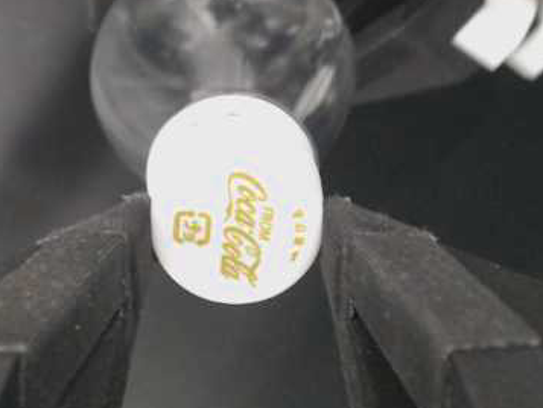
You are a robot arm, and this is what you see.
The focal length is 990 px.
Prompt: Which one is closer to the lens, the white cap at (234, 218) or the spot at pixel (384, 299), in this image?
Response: The spot at pixel (384, 299).

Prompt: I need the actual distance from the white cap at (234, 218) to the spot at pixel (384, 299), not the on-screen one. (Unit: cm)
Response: 4.4 centimetres.

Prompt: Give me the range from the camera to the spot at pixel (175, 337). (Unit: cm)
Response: 40.4 centimetres.

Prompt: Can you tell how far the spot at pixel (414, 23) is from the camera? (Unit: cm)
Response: 25.9 centimetres.

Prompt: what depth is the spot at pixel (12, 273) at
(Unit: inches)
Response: 4.3 inches.

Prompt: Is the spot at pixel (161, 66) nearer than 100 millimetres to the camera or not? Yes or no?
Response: No.

